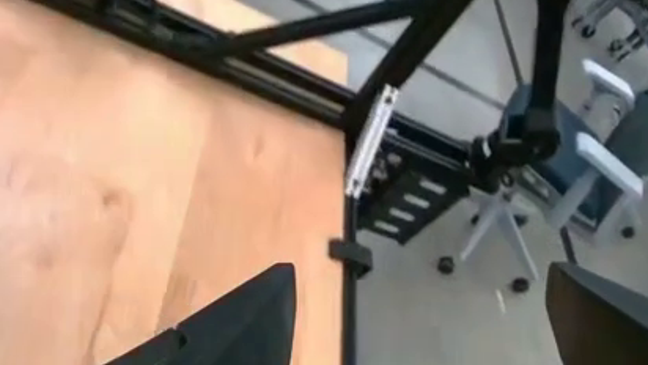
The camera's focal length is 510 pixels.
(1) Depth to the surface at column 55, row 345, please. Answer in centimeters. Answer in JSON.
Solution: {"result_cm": 41.9}
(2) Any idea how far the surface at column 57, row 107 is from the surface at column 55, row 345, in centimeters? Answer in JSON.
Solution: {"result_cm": 24.8}
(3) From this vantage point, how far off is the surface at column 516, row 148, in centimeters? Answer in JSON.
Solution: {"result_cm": 76.1}
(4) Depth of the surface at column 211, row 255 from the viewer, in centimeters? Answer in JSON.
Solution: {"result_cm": 53.0}
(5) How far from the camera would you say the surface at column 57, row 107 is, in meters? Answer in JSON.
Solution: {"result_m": 0.546}
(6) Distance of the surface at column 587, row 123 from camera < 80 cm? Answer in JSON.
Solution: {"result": false}
